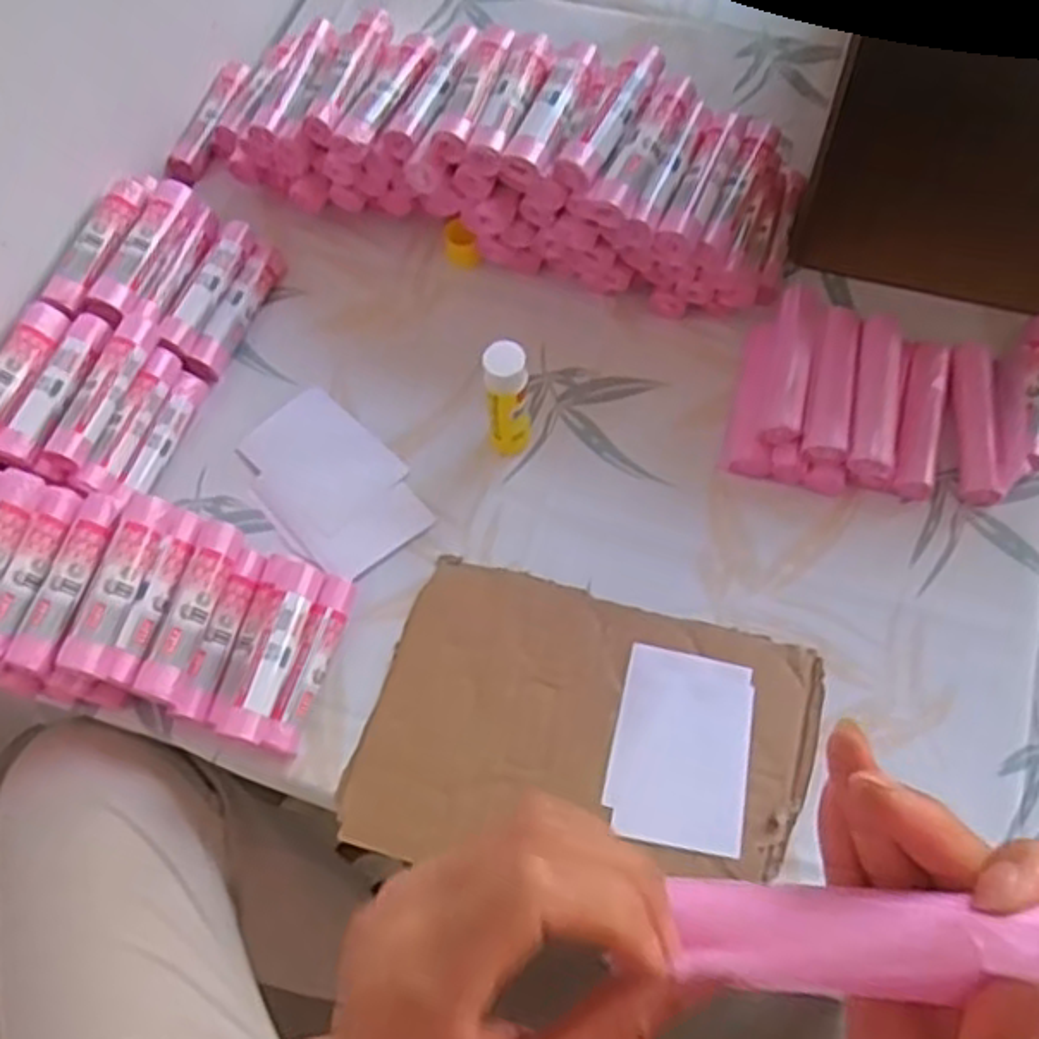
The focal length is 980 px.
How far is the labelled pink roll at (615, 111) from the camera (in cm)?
68.3
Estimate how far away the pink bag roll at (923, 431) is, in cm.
71.9
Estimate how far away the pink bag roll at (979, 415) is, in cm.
71.5
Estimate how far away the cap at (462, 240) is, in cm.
77.2
